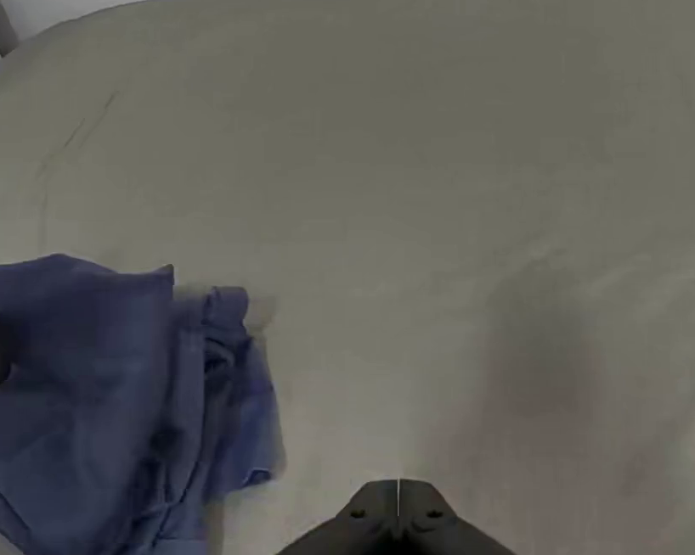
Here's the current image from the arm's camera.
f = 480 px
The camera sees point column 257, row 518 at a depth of 204 mm.
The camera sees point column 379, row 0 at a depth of 603 mm.
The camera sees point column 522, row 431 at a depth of 204 mm.
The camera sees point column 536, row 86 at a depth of 375 mm.
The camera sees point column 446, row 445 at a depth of 209 mm.
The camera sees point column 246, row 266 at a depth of 303 mm.
